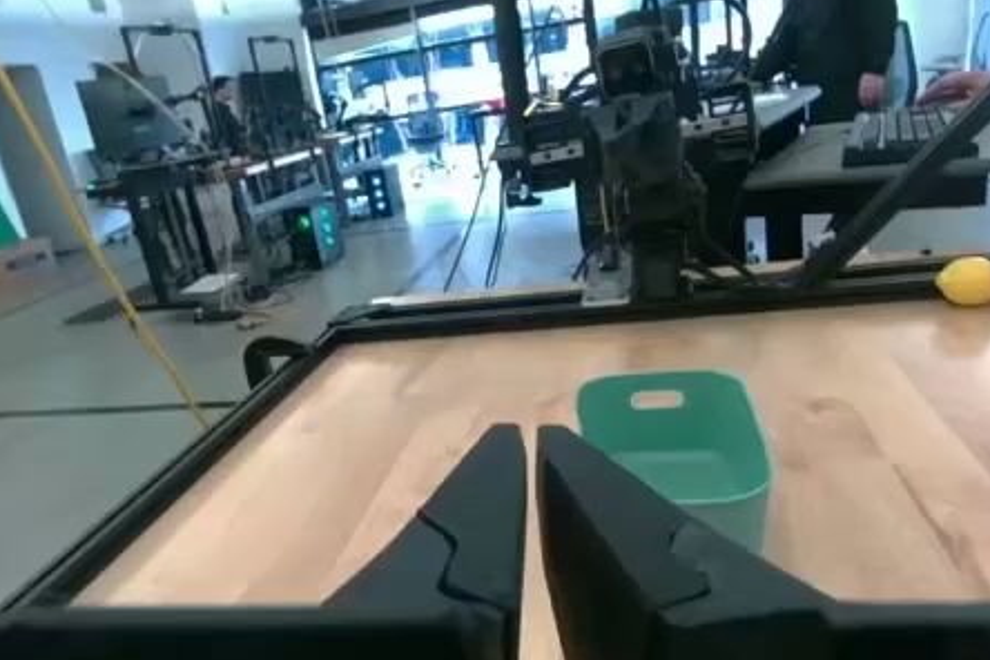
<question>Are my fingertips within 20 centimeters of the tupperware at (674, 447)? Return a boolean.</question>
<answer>False</answer>
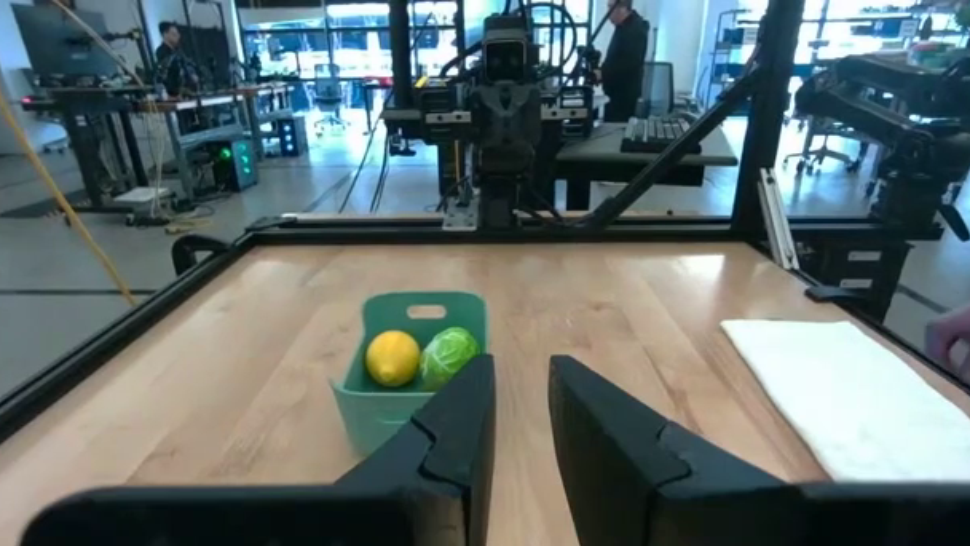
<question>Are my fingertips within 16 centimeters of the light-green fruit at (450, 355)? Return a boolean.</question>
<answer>False</answer>
